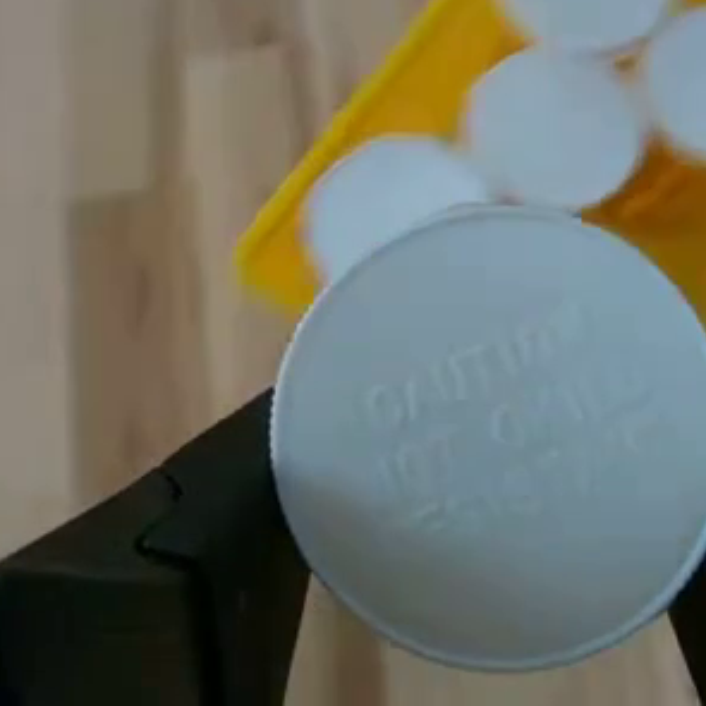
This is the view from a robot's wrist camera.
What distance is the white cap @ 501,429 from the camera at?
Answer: around 7.6 centimeters
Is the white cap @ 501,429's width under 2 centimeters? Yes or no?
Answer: no
